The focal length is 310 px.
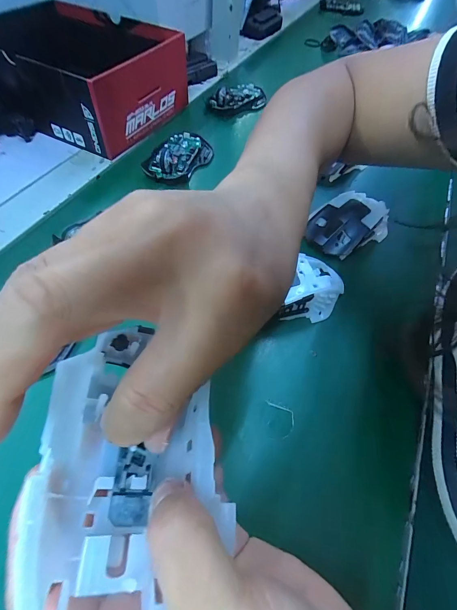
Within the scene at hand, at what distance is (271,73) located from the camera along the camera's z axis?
694 millimetres

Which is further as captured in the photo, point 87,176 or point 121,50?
point 121,50

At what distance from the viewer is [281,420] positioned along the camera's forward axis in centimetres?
23.3

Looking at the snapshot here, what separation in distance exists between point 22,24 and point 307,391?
2.486 ft

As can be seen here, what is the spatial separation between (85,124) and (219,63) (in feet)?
1.109

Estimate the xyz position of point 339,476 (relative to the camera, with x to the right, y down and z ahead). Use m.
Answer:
(0.080, 0.123, 0.222)

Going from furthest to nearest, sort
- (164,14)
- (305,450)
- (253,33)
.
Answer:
(253,33)
(164,14)
(305,450)

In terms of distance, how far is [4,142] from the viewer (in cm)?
40.5

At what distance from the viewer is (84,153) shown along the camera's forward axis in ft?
1.326

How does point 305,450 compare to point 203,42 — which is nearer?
point 305,450

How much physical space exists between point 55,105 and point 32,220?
6.21 inches

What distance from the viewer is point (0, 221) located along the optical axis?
0.327 m

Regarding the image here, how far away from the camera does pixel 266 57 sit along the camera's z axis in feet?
2.172

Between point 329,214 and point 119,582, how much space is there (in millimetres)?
324

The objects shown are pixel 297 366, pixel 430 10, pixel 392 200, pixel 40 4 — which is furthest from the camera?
pixel 430 10

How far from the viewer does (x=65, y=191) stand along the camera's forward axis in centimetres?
36.3

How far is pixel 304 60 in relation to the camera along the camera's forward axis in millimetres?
714

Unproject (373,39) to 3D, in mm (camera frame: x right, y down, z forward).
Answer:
(290, -531, 620)

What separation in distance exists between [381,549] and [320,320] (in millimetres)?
167

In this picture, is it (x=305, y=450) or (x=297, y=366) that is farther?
(x=297, y=366)

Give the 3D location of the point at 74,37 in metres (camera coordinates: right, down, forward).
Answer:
(-0.260, -0.450, 0.521)

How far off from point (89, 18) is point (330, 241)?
1.684 ft

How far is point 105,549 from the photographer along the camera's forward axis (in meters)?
0.105
